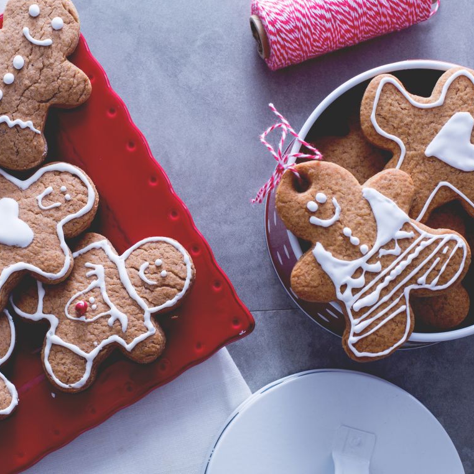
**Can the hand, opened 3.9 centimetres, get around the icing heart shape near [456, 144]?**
Yes

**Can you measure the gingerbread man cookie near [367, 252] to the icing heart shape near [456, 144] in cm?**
Close to 6.7 centimetres.

